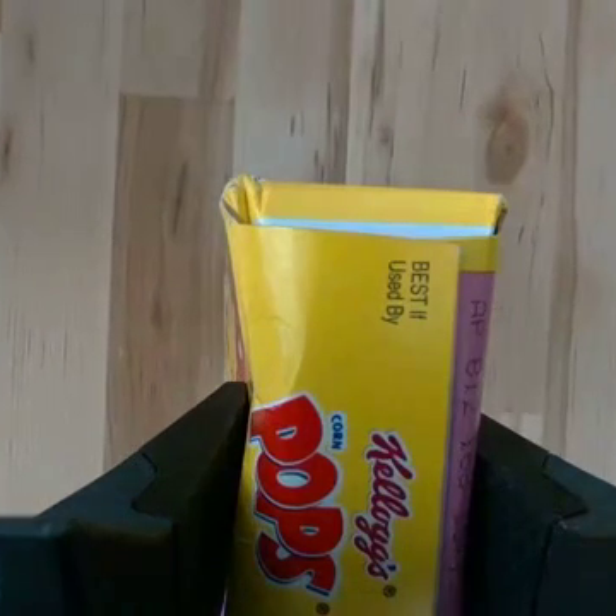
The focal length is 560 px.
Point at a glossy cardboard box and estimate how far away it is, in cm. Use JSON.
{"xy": [356, 411], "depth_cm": 6.5}
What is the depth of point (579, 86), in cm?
22.5
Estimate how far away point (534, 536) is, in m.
0.06
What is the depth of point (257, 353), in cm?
6.7
